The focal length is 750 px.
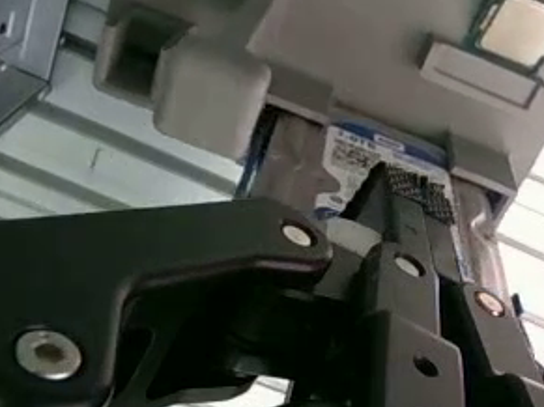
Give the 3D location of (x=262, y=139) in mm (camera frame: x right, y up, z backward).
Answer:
(-3, 27, -315)

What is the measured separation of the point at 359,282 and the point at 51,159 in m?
0.32

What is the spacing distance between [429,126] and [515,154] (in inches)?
1.82

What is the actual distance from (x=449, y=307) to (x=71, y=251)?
0.219 feet

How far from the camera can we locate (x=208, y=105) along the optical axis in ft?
0.73

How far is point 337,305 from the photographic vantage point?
0.12 m

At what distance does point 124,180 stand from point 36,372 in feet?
1.13

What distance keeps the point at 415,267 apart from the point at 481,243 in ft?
0.55

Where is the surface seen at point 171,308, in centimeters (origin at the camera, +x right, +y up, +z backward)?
(-1.3, -1.4, -9.9)

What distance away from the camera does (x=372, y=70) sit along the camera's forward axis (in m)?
0.35

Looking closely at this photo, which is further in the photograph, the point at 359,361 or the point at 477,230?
the point at 477,230

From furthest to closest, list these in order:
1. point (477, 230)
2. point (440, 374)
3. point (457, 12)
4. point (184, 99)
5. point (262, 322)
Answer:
point (457, 12), point (477, 230), point (184, 99), point (262, 322), point (440, 374)

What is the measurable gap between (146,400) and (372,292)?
0.04 m

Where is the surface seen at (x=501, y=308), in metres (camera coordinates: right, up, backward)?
(0.040, -0.019, -0.126)

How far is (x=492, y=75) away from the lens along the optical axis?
338 mm

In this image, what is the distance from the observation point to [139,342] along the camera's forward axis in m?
0.10

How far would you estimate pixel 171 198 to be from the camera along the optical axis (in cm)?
41.3

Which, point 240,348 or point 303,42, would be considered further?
point 303,42

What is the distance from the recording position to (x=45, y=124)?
0.40 meters

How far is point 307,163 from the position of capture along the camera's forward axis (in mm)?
296

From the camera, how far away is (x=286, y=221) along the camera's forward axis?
11.8cm

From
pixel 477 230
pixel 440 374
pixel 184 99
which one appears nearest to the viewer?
pixel 440 374

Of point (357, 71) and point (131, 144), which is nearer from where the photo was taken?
point (357, 71)
